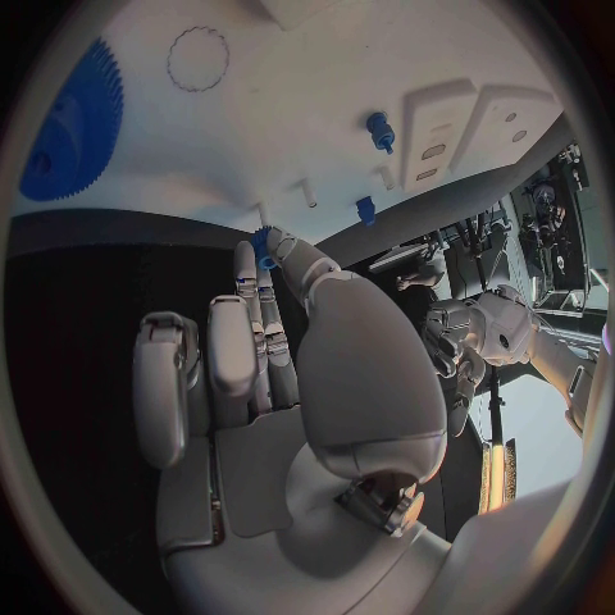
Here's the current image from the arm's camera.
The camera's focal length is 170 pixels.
> How much distance separates the camera from the spot at [347, 194] (centimeters)?
Roughly 15.9 cm.
> is the spot at [428, 215] behind the spot at [310, 199] depth-wise
Return a boolean.
True
> Guess how far the spot at [432, 253] is from the lens. (in centimeters)
Roughly 120.1 cm from the viewpoint.
